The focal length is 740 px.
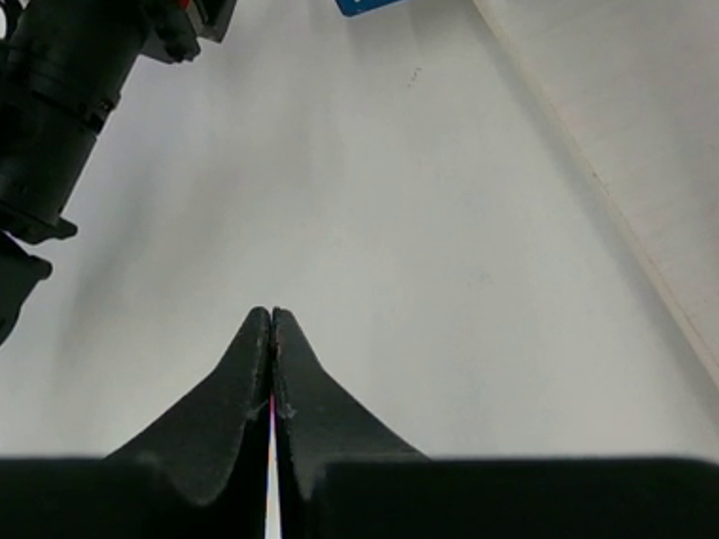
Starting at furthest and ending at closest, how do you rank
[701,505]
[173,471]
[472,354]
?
[472,354] → [173,471] → [701,505]

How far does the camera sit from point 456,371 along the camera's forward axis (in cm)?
37.2

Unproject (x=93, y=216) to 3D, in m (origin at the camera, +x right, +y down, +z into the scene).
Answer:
(-0.173, -0.034, 0.466)

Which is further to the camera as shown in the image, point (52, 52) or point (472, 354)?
point (472, 354)

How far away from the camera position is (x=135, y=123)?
0.485m

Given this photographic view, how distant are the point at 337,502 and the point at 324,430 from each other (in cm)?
5.3

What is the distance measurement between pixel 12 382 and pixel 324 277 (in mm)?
207

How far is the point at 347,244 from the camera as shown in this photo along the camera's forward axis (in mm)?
412

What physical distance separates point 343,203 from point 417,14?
0.132 m

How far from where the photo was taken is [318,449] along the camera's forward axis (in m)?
0.082

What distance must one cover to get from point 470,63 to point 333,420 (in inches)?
14.68

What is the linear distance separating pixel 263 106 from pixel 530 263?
19.3 cm

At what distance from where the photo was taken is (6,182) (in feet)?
0.969

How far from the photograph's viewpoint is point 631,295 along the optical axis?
364mm

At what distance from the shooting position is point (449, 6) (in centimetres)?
45.0

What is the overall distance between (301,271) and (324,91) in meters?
0.118

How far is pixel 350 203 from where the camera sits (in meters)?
0.420

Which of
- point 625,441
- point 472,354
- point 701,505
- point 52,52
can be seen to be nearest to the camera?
point 701,505

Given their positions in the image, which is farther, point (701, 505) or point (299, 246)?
point (299, 246)

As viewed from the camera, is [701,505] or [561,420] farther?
[561,420]

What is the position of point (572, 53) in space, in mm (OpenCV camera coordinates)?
(96, -98, 342)

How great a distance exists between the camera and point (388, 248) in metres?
0.405

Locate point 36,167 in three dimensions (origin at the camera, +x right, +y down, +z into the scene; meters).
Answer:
(-0.139, -0.044, 0.303)
